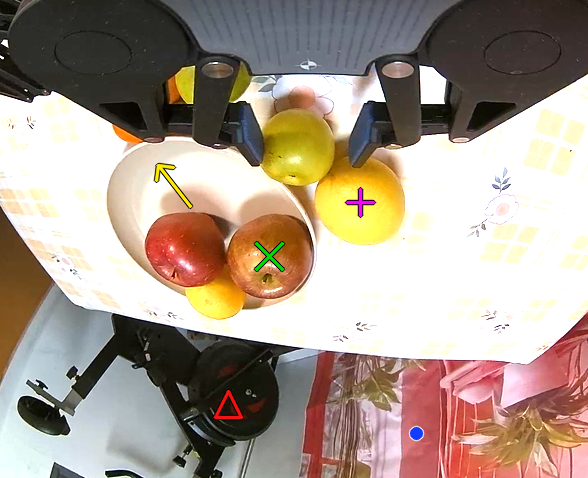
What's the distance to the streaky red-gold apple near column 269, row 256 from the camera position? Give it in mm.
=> 210 mm
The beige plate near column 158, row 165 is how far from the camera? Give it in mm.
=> 232 mm
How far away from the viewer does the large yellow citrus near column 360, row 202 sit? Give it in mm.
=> 174 mm
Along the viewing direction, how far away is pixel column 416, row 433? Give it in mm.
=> 547 mm
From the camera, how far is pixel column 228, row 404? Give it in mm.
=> 1153 mm
